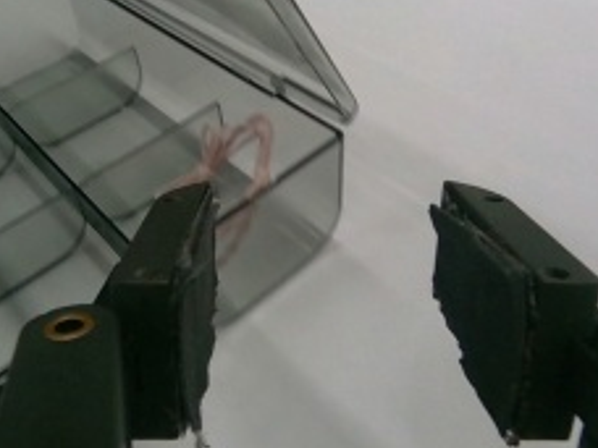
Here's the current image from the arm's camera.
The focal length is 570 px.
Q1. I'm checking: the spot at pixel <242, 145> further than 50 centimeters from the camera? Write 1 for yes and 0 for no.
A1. 0

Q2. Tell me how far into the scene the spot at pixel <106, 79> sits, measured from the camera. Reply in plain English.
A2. 25.8 centimeters or so.

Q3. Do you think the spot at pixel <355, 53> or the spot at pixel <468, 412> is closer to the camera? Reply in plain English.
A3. I'd say the spot at pixel <468, 412>.

